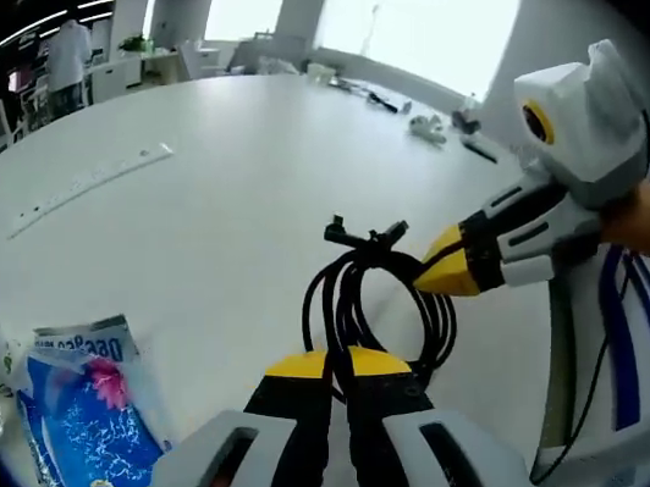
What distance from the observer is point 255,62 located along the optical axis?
1.663 metres

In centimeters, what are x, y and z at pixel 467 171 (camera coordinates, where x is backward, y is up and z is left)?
(-56.3, 18.0, -35.7)

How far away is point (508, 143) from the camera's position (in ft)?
5.148

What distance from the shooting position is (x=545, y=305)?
0.263 meters

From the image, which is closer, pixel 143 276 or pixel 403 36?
pixel 143 276

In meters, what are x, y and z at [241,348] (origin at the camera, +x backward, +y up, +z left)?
(-0.162, -0.073, 0.058)

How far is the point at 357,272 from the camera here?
0.543ft

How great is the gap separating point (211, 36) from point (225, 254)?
172.26 inches

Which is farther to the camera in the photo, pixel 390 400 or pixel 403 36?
pixel 403 36

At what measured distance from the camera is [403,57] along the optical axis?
173.0 cm

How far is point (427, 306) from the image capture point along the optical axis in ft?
0.575

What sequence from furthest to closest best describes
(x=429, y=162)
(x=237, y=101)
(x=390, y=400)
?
(x=237, y=101), (x=429, y=162), (x=390, y=400)

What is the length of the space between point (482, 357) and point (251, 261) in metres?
0.230

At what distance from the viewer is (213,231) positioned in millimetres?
235

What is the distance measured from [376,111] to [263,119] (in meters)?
0.462

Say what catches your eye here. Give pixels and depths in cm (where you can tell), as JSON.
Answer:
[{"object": "coiled black cable", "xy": [381, 300]}, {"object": "blue packet", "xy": [84, 421]}, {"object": "white table", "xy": [219, 208], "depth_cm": 26.1}]

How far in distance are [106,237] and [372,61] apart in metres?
2.429

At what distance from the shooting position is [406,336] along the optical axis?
198 millimetres
